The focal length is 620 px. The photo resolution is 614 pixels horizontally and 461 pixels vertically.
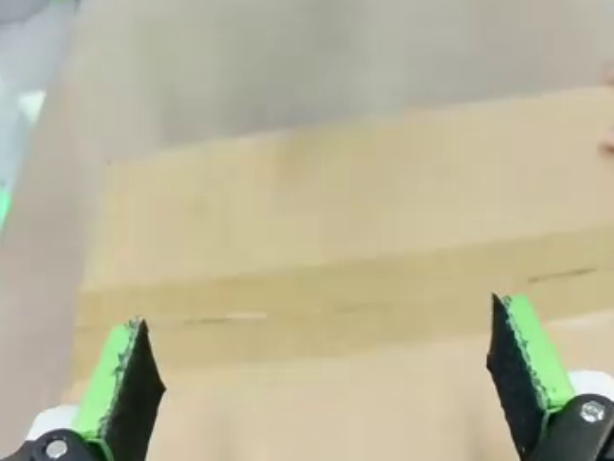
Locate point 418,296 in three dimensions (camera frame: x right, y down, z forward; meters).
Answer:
(0.048, 0.029, 0.269)

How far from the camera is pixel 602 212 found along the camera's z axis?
0.282 metres

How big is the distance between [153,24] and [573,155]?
487 millimetres

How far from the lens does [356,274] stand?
28.0 cm

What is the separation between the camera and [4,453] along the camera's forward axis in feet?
1.172

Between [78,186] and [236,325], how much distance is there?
286 mm

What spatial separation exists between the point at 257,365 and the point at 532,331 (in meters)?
0.155

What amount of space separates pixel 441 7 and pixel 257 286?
0.418 metres

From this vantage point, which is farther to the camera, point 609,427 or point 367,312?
point 367,312

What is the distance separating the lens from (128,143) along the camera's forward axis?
1.713 ft

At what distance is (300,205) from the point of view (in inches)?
12.13

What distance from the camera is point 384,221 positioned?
0.974 feet

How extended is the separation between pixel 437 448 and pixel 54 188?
399mm

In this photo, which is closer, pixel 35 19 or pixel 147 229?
pixel 147 229

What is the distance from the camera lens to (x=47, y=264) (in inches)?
17.72

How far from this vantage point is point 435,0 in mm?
594

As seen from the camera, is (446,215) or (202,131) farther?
(202,131)

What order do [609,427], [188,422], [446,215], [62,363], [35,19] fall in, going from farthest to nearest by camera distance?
1. [35,19]
2. [62,363]
3. [446,215]
4. [188,422]
5. [609,427]

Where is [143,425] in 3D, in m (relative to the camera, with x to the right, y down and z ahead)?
(-0.036, 0.043, 0.131)

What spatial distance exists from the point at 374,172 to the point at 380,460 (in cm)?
14.9

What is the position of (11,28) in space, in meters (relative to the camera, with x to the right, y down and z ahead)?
(-1.167, -0.779, 2.190)

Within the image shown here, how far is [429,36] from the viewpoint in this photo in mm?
557

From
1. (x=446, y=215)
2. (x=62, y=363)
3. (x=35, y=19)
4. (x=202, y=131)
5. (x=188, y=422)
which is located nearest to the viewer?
(x=188, y=422)
